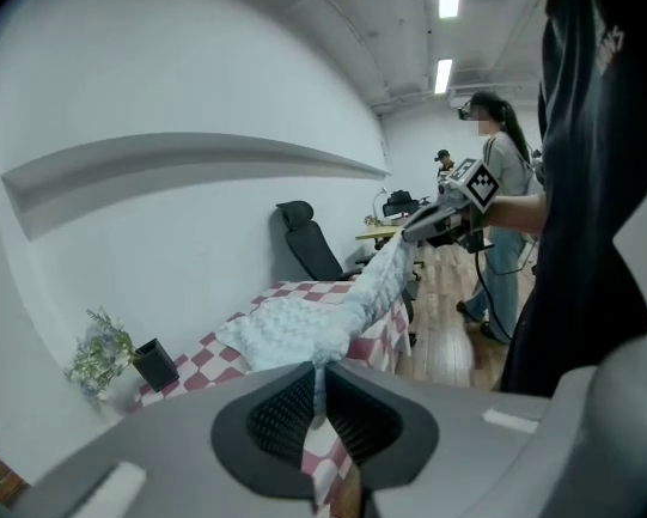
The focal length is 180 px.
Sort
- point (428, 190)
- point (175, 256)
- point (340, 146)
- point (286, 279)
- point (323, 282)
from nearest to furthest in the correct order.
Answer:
1. point (175, 256)
2. point (323, 282)
3. point (286, 279)
4. point (340, 146)
5. point (428, 190)

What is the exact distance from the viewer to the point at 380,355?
1.278 feet

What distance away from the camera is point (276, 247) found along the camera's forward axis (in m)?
1.034

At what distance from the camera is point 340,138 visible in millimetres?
1632

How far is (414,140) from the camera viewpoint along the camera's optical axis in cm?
375.2

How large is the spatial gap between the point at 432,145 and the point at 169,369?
532.5cm

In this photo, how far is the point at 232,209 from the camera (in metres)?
0.796

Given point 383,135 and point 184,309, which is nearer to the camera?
point 184,309

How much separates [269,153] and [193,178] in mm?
543

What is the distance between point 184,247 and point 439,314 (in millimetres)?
1840

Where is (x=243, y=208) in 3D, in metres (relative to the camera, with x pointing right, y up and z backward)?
(-0.399, 0.257, -0.848)

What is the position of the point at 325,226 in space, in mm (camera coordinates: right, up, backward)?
(21, 279, -1548)

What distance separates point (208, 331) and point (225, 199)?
60.0 centimetres

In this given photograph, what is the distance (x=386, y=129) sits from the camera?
4018 millimetres

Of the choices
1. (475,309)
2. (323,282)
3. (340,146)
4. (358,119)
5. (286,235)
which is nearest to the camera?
(323,282)

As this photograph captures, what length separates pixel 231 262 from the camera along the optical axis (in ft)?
2.538

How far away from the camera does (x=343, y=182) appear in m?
1.985

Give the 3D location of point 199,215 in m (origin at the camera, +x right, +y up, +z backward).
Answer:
(-0.512, 0.187, -0.652)

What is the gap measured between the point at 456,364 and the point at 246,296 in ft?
4.377

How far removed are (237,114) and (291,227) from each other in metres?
0.606

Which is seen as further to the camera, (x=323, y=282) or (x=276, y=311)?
(x=323, y=282)

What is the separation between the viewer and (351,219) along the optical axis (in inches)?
81.07

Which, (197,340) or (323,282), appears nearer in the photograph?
(197,340)
